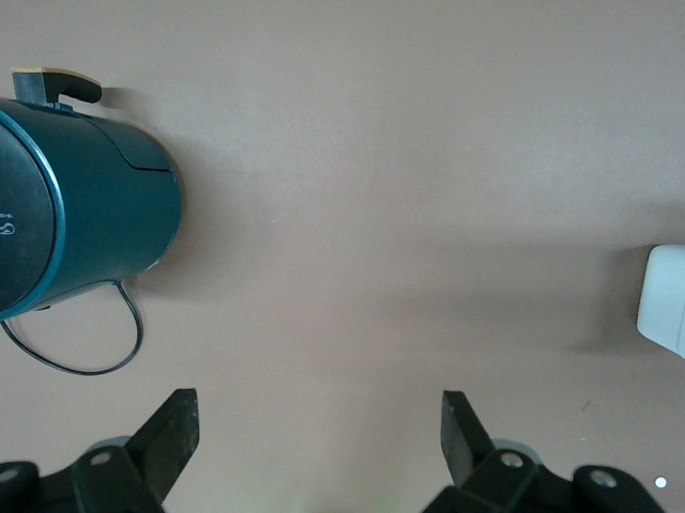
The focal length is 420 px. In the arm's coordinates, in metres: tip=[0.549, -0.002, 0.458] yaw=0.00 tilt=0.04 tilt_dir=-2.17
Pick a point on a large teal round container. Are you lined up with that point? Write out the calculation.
Large teal round container: at (80, 202)
Going straight down, the gripper lands at: (346, 264)
Error right in the picture ~ -0.248 m
Error up in the picture ~ 0.095 m
Picture right, in the arm's axes = (cos(yaw), sin(yaw)) = (cos(0.00), sin(0.00)) = (1.000, 0.000)
Picture up, in the arm's axes = (-sin(yaw), cos(yaw)) = (0.000, 1.000)
Move = error right * picture right + error up * picture up = -0.248 * (1.000, 0.000) + 0.095 * (0.000, 1.000) = (-0.248, 0.095) m
Goal = tip + move = (0.549, -0.002) + (-0.248, 0.095) = (0.301, 0.093) m
Length of the move = sqrt((-0.248)**2 + 0.095**2) = 0.266 m
Lined up (within 0.02 m)? 0.266 >= 0.02, so no
